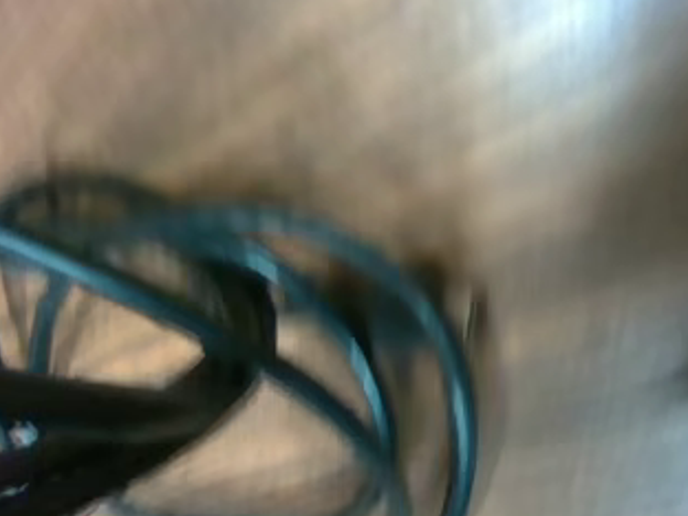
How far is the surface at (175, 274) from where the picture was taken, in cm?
15.5 centimeters.
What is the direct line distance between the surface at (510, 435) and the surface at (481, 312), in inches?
1.0 inches.
